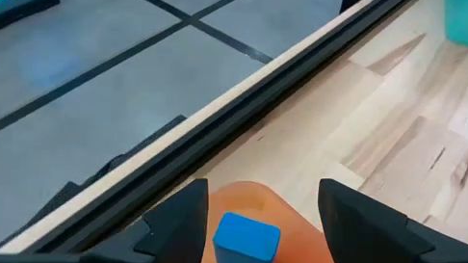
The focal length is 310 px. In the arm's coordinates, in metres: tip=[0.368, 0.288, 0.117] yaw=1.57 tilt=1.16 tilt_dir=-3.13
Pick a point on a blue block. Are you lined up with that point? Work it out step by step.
Blue block: pixel (247, 251)
Spot straight below the gripper: (264, 228)
Offset right in the image ~ -0.007 m
Offset up in the image ~ -0.008 m
Image right, in the arm's axes = (cos(yaw), sin(yaw)) = (cos(1.57), sin(1.57)) = (0.001, 1.000)
Image up, in the arm's axes = (-sin(yaw), cos(yaw)) = (-1.000, 0.001)
Move = offset right * image right + offset up * image up = -0.007 * (0.001, 1.000) + (-0.008) * (-1.000, 0.001) = (0.008, -0.007) m
Goal = tip + move = (0.368, 0.288) + (0.008, -0.007) = (0.376, 0.281) m
Distance to move = sqrt(0.008**2 + (-0.007)**2) = 0.011 m
Lined up (within 0.02 m)? 0.011 < 0.02, so yes
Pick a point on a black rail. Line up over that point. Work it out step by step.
Black rail: pixel (244, 108)
Spot straight below the gripper: (264, 228)
Offset right in the image ~ -0.007 m
Offset up in the image ~ 0.138 m
Image right, in the arm's axes = (cos(yaw), sin(yaw)) = (cos(1.57), sin(1.57)) = (0.001, 1.000)
Image up, in the arm's axes = (-sin(yaw), cos(yaw)) = (-1.000, 0.001)
Move = offset right * image right + offset up * image up = -0.007 * (0.001, 1.000) + 0.138 * (-1.000, 0.001) = (-0.138, -0.007) m
Goal = tip + move = (0.368, 0.288) + (-0.138, -0.007) = (0.230, 0.281) m
Distance to move = sqrt((-0.138)**2 + (-0.007)**2) = 0.138 m
Already lined up (within 0.02 m)? 0.138 >= 0.02, so no
